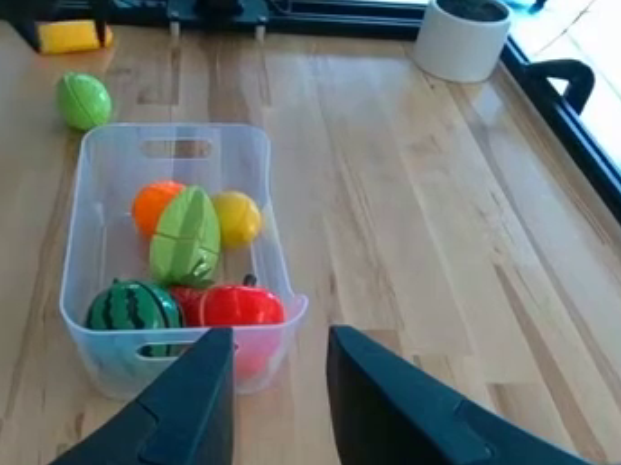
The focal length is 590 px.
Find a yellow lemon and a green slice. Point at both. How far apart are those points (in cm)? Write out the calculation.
Yellow lemon: pixel (240, 218), depth ≈ 41.6 cm
Green slice: pixel (188, 238), depth ≈ 38.5 cm
Offset across the image ≈ 3.8 cm
Depth offset = 41.6 − 38.5 = 3.1 cm
Straight-line distance = √(offset across the image² + depth offset²) = √(3.8² + 3.1²) = 4.9 cm
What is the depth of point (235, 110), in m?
0.605
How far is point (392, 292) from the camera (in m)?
0.450
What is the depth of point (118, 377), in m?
0.341
